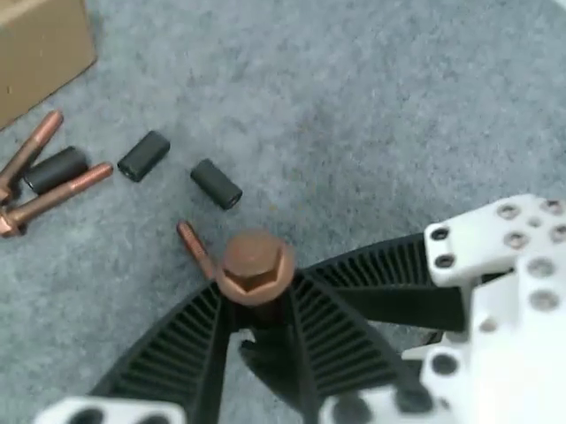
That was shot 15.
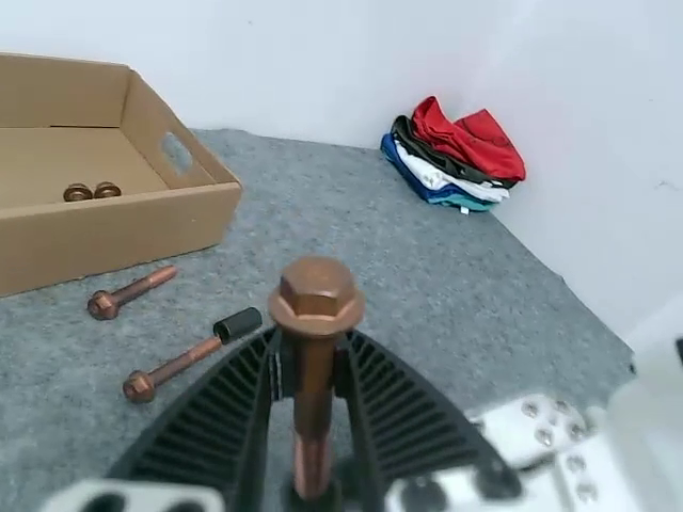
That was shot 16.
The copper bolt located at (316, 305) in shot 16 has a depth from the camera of 12 cm.
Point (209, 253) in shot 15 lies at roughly 26 cm from the camera.
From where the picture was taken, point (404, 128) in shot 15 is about 35 cm away.
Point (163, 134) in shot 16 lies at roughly 44 cm from the camera.
